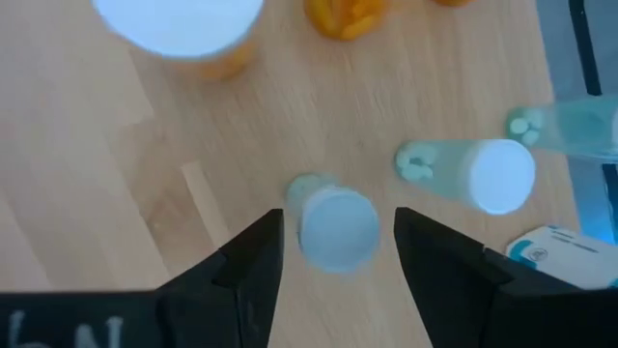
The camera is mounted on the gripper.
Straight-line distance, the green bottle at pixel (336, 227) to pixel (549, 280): 0.06 m.
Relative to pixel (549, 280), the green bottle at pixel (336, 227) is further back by 0.04 m.
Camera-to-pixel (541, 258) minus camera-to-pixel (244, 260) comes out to 0.09 m.
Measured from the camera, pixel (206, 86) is 0.14 m away.
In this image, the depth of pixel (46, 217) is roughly 0.27 m.
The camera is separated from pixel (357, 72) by 0.16 m.
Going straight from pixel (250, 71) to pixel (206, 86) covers 0.02 m.
